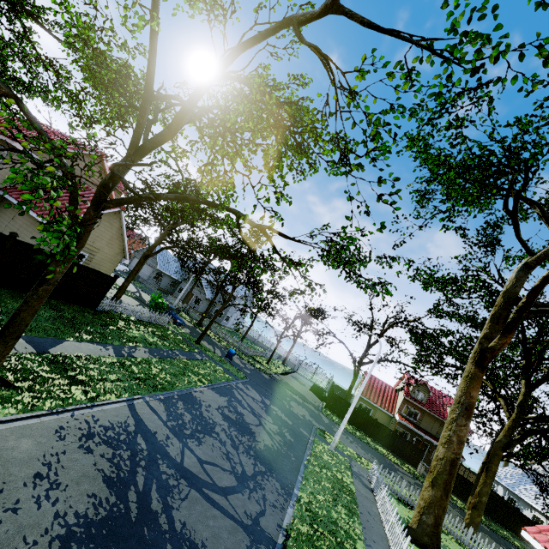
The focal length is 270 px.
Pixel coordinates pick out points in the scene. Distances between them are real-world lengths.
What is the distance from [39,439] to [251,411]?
40.5 ft

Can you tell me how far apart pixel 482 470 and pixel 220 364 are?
27.4 m

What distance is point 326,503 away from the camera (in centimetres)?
1138

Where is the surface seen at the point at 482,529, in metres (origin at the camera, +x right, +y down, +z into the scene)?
(17.15, 21.03, 22.62)

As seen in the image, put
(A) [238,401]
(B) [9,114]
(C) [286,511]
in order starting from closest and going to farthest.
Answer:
(B) [9,114], (C) [286,511], (A) [238,401]

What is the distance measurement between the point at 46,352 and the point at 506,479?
57543 mm

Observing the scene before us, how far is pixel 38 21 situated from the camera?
15.6 m

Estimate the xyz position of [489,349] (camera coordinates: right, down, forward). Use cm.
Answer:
(1149, 401, 1468)

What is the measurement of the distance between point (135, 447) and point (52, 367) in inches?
160

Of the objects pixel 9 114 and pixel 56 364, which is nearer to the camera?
pixel 9 114

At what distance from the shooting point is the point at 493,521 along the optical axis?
27.9 m

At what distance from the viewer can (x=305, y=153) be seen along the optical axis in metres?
8.70

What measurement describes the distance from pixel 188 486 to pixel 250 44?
11489 mm

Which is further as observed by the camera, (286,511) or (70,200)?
(286,511)

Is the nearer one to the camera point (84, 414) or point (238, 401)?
point (84, 414)

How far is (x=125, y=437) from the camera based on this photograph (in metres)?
8.33

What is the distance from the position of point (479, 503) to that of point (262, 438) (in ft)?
54.2

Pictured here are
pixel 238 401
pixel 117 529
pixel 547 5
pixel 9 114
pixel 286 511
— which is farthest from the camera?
pixel 238 401

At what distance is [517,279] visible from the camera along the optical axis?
51.8 feet

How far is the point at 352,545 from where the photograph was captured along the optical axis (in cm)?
964

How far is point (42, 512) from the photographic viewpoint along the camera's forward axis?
16.7 ft

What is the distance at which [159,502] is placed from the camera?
22.3 feet

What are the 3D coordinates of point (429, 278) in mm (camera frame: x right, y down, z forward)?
(13044, 325, 23125)
